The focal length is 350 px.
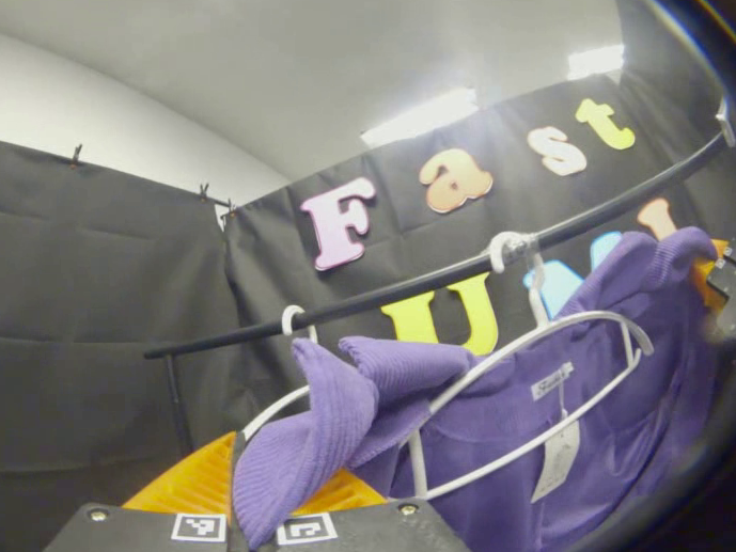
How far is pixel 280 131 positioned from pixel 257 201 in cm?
167.9

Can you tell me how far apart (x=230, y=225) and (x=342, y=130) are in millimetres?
1990

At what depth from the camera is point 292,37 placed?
5.708 feet

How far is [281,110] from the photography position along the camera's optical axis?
2425 millimetres

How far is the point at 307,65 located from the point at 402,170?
1.59m

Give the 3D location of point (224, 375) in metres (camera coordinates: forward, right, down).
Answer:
(1.029, -0.454, 0.390)

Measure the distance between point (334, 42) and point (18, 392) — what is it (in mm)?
2674

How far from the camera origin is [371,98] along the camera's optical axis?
2542 millimetres

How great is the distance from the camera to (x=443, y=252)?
1.10 meters

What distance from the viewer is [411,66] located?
2.21m

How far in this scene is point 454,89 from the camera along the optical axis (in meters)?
2.51

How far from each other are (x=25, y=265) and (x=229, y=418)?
810 millimetres

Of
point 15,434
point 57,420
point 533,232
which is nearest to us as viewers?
point 15,434

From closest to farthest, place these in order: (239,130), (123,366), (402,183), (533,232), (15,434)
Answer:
(15,434) < (123,366) < (533,232) < (402,183) < (239,130)

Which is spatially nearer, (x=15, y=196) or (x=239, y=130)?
(x=15, y=196)

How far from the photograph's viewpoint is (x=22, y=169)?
600mm

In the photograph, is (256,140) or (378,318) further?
(256,140)

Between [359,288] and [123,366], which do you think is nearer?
[123,366]

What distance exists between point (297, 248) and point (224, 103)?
1.83 meters

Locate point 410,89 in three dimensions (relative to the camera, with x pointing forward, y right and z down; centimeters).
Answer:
(248.0, 49.9, -171.0)

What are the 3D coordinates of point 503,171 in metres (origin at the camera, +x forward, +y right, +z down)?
(1.088, 0.505, -0.383)

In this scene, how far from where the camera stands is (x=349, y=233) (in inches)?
47.54

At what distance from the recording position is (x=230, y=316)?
46.59 inches
